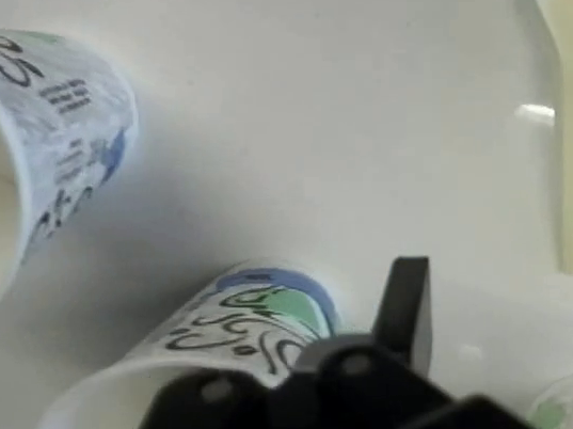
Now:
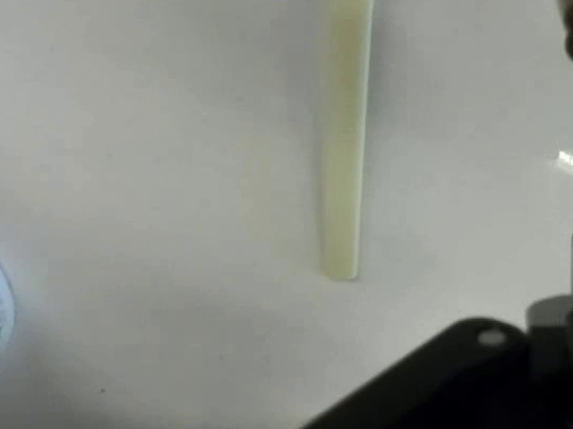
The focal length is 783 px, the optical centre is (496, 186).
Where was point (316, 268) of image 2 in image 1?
[556, 267]
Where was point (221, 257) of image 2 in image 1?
[487, 267]
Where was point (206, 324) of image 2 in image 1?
[479, 318]
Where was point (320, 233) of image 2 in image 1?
[557, 240]
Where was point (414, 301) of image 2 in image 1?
out of view
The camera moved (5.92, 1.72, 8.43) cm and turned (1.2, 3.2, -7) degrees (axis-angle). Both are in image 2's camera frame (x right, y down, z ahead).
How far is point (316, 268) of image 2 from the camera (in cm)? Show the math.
Match in image 1: (556, 267)
Lens distortion: small
Without the rotation = (556, 267) rotated by (-1.2, -3.2, 7) degrees = (501, 287)
Disparity in x = 501 - 316 = 185 px
Pixels from centre = 501 - 496 = 5 px
Depth = (focal length × move right - pixels from centre × move ahead) / disparity = (783 × 5.92 - 5 × 8.43) / 185 = (4635.36 - 42.15) / 185 = 4593.21 / 185 = 24.8 cm
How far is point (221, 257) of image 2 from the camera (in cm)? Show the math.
Match in image 1: (487, 267)
Lens distortion: small
Without the rotation = (487, 267) rotated by (-1.2, -3.2, 7) degrees = (432, 279)
Disparity in x = 432 - 221 = 211 px
Pixels from centre = 432 - 496 = -64 px
Depth = (focal length × move right - pixels from centre × move ahead) / disparity = (783 × 5.92 - (-64) × 8.43) / 211 = (4635.36 - (-539.52)) / 211 = 5174.88 / 211 = 24.5 cm
